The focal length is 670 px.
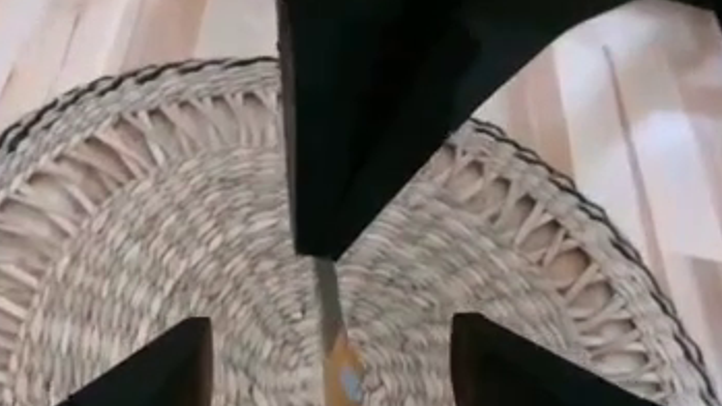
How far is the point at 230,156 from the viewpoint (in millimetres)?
327

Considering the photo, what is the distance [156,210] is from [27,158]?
0.06 metres

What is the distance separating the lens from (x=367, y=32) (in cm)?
9.9

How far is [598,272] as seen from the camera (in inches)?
13.99

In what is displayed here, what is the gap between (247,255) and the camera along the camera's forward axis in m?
0.30

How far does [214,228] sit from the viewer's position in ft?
0.99

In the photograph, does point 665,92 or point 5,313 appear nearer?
point 5,313

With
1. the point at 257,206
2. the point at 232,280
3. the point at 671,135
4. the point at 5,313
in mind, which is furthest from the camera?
the point at 671,135

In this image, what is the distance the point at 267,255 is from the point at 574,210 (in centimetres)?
17.0

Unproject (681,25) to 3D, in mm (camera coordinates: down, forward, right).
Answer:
(-126, 517, 227)

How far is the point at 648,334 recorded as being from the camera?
343mm

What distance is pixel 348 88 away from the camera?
0.10 metres

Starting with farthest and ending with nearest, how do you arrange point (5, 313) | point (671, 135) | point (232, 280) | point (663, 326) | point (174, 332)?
1. point (671, 135)
2. point (663, 326)
3. point (232, 280)
4. point (5, 313)
5. point (174, 332)

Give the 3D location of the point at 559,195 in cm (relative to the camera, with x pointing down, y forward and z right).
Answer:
(-0.3, 37.4, 10.4)

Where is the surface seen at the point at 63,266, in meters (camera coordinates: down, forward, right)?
(0.026, 0.269, -0.126)

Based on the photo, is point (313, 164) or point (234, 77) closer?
point (313, 164)

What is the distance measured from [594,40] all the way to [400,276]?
0.25 metres

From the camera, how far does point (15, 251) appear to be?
266 millimetres

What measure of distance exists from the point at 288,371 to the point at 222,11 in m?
0.22

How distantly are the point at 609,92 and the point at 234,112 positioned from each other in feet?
0.80

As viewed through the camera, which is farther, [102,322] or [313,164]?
[102,322]

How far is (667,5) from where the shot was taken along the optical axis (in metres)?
0.53

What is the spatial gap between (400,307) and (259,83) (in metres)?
0.14
